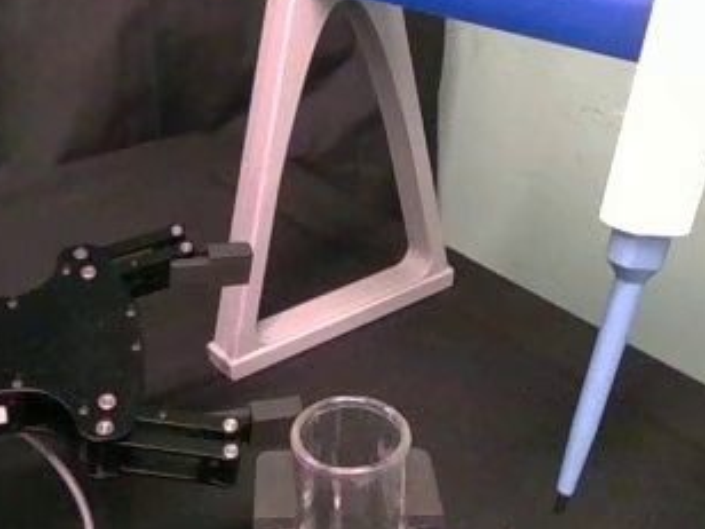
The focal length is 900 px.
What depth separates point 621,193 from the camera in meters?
0.280

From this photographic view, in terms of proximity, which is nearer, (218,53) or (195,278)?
(195,278)

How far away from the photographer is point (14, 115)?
72.5 centimetres

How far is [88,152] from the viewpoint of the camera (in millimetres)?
778

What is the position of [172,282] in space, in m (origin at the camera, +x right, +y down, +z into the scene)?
(-0.074, 0.007, 0.369)

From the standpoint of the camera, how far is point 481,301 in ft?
1.906

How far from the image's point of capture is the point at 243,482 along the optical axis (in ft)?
1.411

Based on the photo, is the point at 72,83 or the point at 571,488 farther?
the point at 72,83

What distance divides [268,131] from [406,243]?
0.212 meters

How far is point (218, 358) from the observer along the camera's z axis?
508 millimetres

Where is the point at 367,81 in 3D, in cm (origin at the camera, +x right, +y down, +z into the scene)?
(1.4, -18.8, 91.4)

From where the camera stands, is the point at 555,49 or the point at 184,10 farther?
the point at 555,49

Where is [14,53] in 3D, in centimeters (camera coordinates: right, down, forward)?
(-27.4, -17.1, 70.1)

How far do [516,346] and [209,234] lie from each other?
248mm

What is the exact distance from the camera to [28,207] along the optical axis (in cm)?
69.8

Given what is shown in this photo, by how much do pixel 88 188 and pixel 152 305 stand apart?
20.6 cm

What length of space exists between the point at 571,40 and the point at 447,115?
0.729 metres

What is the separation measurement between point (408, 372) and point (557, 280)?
1.768 ft

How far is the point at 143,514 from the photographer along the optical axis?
41.2cm

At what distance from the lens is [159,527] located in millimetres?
406

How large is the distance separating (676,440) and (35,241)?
446 mm

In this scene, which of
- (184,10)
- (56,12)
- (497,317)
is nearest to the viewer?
(497,317)

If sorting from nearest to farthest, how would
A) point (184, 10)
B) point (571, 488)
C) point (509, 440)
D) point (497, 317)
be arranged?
point (571, 488) < point (509, 440) < point (497, 317) < point (184, 10)
